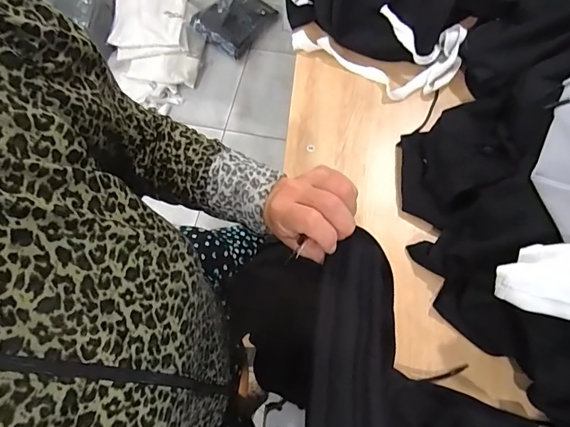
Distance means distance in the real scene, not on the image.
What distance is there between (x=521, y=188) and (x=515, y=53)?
24.8 centimetres

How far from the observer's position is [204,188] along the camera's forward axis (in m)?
0.411

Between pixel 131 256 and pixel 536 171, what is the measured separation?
43.5 cm

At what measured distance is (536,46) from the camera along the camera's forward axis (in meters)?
0.580

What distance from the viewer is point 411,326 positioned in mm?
516

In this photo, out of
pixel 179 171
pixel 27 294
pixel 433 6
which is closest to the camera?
pixel 27 294

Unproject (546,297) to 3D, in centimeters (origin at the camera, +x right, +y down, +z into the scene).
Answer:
(26.0, 8.3, 40.2)

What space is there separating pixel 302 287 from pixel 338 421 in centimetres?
22.4

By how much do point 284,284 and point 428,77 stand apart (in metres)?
0.410

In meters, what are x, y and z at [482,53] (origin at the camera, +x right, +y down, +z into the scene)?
(0.296, -0.241, 0.603)

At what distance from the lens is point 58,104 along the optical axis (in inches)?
10.01

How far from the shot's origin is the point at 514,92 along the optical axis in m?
0.571

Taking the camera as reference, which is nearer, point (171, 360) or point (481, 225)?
point (171, 360)

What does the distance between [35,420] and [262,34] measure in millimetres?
1607

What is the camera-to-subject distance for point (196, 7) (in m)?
1.713

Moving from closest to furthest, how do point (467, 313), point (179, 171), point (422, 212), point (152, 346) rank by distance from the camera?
point (152, 346) → point (179, 171) → point (467, 313) → point (422, 212)

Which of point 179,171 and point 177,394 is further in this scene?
point 179,171

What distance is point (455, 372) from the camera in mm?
494

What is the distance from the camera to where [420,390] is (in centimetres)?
46.7

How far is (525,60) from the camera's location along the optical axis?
0.583 metres

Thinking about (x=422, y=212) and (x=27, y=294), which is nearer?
(x=27, y=294)

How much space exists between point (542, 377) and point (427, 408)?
0.134 m

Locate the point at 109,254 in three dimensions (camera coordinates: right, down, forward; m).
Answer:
(-0.115, 0.027, 0.264)
